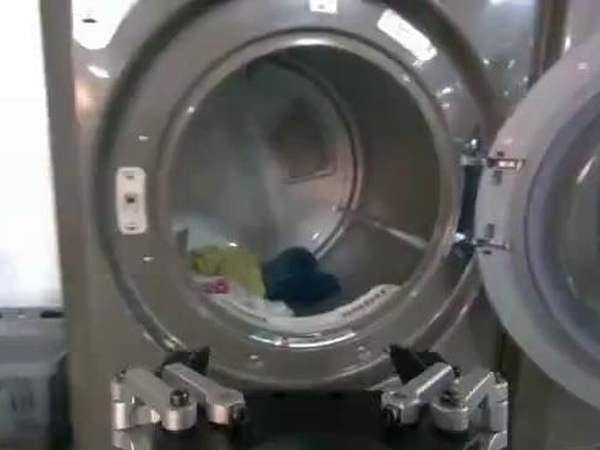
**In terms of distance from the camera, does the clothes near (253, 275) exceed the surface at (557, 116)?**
yes

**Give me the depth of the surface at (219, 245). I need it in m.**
0.191

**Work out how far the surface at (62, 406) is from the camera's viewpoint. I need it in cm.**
12.4

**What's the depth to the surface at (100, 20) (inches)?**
2.9

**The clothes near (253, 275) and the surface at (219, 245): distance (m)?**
0.025

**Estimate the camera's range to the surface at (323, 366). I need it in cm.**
10.2

